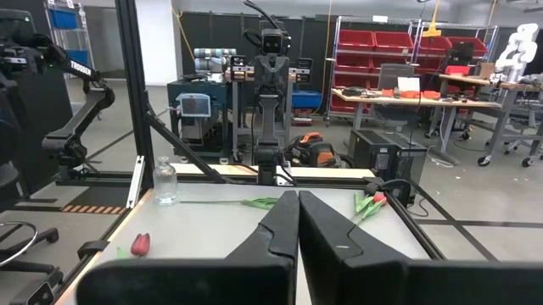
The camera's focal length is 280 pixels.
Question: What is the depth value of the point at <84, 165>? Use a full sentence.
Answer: As far as I can tell, the point at <84, 165> is 0.85 m from the camera.

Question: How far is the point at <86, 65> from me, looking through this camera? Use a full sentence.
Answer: Looking through the camera, the point at <86, 65> is about 0.86 m away.

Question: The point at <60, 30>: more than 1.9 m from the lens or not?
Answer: yes

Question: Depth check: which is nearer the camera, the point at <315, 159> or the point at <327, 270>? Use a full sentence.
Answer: Of the point at <315, 159> and the point at <327, 270>, nearest the camera position is the point at <327, 270>.

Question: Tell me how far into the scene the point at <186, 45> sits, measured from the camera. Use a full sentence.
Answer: The point at <186, 45> is at a depth of 4.68 m.

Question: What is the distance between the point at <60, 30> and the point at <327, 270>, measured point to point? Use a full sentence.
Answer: The actual distance between the point at <60, 30> and the point at <327, 270> is close to 4.70 m.

